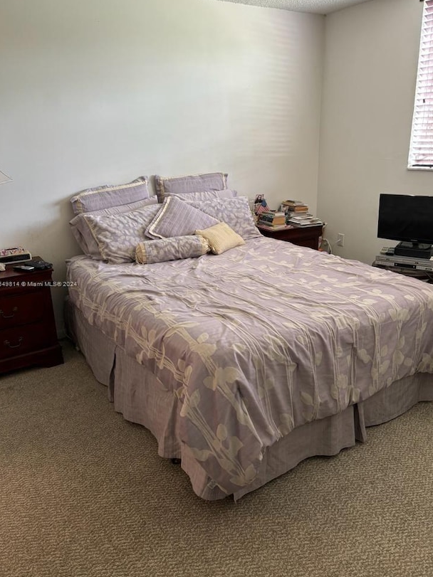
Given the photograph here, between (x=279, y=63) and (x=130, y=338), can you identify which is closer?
(x=130, y=338)

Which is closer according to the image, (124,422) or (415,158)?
(124,422)

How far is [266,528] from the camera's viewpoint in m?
1.73

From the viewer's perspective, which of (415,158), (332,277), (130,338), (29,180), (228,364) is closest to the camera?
(228,364)

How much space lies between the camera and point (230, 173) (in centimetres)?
401

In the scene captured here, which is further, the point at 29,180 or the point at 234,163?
the point at 234,163

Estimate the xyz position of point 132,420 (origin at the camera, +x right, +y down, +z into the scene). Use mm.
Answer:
(-439, 695, 2356)

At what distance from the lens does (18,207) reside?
10.2 ft

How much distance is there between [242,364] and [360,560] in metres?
0.79

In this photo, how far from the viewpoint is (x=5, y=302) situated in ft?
9.09

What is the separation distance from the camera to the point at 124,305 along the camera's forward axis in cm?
230

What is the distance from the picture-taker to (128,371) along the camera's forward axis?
2.35 metres

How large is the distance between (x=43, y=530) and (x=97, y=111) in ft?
8.87

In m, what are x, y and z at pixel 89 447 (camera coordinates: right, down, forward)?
(-0.62, 0.78, 2.20)

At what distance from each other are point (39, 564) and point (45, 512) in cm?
25

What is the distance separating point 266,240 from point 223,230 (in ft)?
1.32

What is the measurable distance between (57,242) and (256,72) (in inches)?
88.9

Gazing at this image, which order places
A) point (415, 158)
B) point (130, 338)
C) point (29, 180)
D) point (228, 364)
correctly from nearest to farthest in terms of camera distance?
point (228, 364), point (130, 338), point (29, 180), point (415, 158)

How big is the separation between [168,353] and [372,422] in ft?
3.75

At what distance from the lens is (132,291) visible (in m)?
2.41

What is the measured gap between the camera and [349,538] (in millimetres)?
1678

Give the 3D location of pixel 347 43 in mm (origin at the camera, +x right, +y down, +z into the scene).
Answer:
(1178, -2204, 4006)

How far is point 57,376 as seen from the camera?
9.51ft
